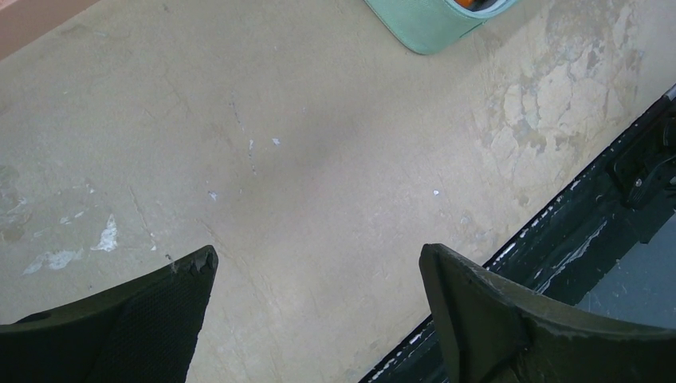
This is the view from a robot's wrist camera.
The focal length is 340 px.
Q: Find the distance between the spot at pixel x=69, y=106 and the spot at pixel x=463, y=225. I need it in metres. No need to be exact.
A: 0.36
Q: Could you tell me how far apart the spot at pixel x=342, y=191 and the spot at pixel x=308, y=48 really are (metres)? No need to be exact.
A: 0.13
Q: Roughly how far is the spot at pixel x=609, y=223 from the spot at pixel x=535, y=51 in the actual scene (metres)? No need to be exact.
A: 0.22
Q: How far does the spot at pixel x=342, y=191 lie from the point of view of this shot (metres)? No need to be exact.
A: 0.32
